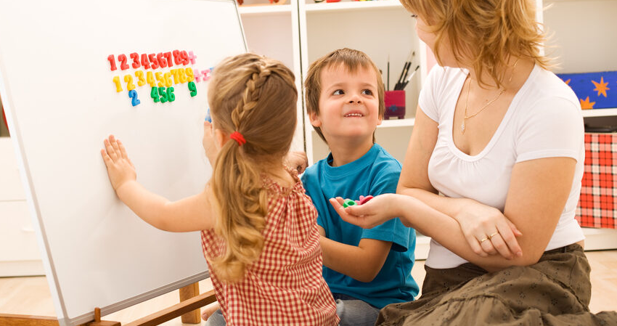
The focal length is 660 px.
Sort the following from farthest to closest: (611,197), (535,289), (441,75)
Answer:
(611,197)
(441,75)
(535,289)

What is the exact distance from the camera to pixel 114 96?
4.59ft

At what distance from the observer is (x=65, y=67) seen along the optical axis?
1.31 m

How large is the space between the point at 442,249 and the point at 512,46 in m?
0.43

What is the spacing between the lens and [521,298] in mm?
1117

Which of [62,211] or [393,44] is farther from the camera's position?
[393,44]

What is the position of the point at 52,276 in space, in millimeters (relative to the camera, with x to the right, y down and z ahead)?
(-479, 212, 1220)

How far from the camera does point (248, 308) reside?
1204 mm

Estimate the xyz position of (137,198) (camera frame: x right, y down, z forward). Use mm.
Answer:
(-347, 72, 1328)

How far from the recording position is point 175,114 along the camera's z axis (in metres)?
1.55

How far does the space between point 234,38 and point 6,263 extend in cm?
163

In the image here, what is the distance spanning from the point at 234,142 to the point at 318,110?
0.50m

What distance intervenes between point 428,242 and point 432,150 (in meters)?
1.53

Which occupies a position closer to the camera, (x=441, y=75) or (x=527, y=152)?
(x=527, y=152)

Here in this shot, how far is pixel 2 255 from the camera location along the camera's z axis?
276 cm

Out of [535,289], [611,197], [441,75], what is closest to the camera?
[535,289]

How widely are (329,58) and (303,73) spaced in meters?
1.19

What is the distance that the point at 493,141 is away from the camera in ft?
4.10

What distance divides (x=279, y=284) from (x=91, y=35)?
0.66 meters

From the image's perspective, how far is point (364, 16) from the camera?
3135mm

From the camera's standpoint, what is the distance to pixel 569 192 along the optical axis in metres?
1.19

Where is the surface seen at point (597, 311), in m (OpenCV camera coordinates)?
(0.92, 0.47, 2.14)
